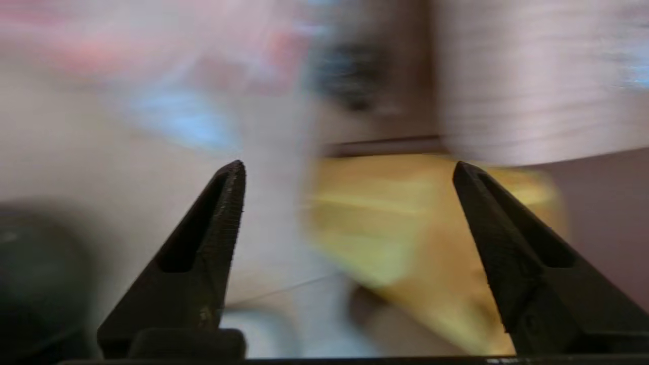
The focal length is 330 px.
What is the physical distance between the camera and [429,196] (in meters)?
0.357

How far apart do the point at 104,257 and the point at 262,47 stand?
0.388m

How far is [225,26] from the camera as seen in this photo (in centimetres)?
48.4

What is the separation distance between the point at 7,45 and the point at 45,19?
52 mm

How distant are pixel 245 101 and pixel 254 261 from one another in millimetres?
264

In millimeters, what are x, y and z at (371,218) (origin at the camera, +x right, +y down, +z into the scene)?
(65, 48, 453)

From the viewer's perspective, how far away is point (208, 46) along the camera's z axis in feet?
1.560

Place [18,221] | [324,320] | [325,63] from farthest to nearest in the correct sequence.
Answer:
[324,320] > [325,63] > [18,221]

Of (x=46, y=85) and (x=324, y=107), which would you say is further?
(x=324, y=107)

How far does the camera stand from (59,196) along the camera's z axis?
41.4 centimetres

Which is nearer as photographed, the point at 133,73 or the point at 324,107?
the point at 133,73

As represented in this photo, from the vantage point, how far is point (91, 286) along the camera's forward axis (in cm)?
43.6

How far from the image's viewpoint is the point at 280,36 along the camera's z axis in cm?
52.3

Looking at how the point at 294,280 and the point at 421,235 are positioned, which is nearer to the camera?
the point at 421,235

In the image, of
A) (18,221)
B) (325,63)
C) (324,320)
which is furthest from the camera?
(324,320)

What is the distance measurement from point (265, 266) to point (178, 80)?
0.323 metres

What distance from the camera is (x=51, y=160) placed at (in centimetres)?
40.8

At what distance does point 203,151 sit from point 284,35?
0.754 feet

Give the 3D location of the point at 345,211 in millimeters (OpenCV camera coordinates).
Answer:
(30, 40, 485)

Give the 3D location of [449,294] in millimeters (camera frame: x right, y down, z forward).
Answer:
(142, 125, 362)

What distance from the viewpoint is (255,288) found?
1.791 feet

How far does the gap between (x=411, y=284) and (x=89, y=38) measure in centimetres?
54.7

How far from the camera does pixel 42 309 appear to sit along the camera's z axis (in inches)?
16.28
